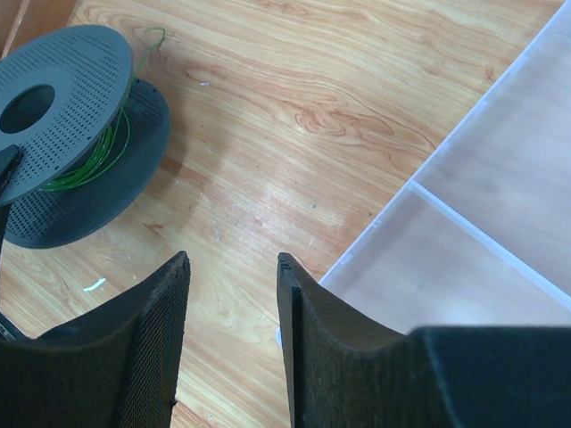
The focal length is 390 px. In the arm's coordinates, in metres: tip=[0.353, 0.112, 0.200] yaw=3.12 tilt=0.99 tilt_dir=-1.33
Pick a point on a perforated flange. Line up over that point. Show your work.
Perforated flange: at (41, 102)
Where the gripper would land: (324, 249)
Error right in the picture ~ -0.230 m
Error up in the picture ~ 0.127 m
Picture right, in the arm's axes = (cos(yaw), sin(yaw)) = (cos(3.12), sin(3.12)) = (-1.000, 0.022)
Picture up, in the arm's axes = (-sin(yaw), cos(yaw)) = (-0.022, -1.000)
Move = error right * picture right + error up * picture up = -0.230 * (-1.000, 0.022) + 0.127 * (-0.022, -1.000) = (0.227, -0.132) m
Target = tip + move = (0.353, 0.112) + (0.227, -0.132) = (0.580, -0.020) m
Distance to move = sqrt(0.227**2 + (-0.132)**2) = 0.263 m
Lined up before the move (within 0.02 m)? 0.263 >= 0.02, so no
